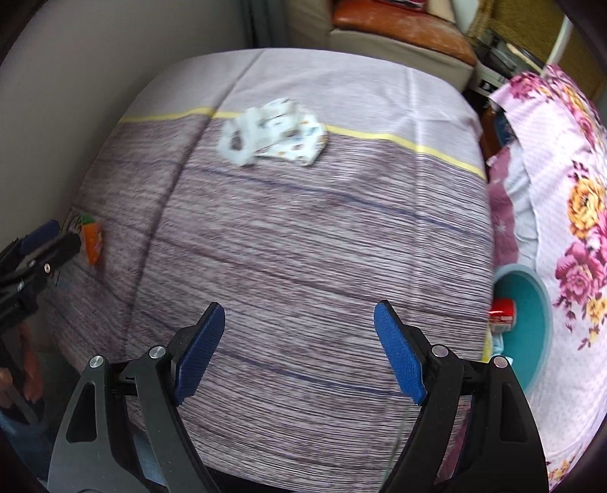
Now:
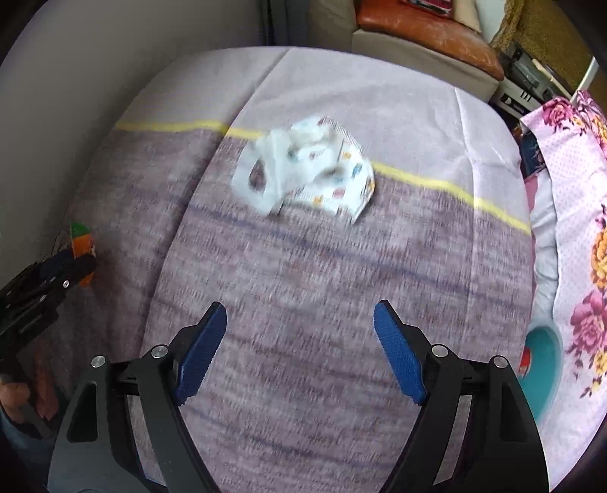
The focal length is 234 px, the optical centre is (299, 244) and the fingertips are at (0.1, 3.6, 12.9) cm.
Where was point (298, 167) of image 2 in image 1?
[266, 133]
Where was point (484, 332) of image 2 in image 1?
[440, 253]
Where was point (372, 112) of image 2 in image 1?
[328, 91]
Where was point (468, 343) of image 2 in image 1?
[423, 262]
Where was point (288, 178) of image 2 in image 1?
[259, 141]
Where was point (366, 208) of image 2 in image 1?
[319, 156]
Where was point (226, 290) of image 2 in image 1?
[211, 223]
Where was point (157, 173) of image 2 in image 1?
[158, 150]
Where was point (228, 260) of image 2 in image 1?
[213, 201]
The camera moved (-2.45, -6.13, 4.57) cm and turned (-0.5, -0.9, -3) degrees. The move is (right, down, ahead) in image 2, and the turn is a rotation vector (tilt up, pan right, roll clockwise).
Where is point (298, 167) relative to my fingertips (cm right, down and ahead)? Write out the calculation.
Match in image 1: (266, 133)
Lens distortion: too large to triangulate
Depth ≈ 18.4 cm
Right of the camera ≈ -0.1 cm
Down from the camera ≈ -6.3 cm
From the fingertips = (right, down, depth) - fingertips = (-0.1, -6.3, 18.4) - (0.1, 3.6, 12.9) = (-0.2, -9.9, 5.5) cm
Would closing now pinch that exact spot? no
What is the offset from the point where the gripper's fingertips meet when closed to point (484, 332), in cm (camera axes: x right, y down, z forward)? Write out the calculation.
Match in image 1: (440, 253)
Lens distortion: too large to triangulate
Depth ≈ 14.2 cm
Right of the camera ≈ 15.8 cm
Down from the camera ≈ 7.5 cm
From the fingertips = (right, down, depth) - fingertips = (15.8, 7.5, 14.2) - (0.1, 3.6, 12.9) = (15.7, 3.9, 1.3) cm
Would closing now pinch that exact spot? no
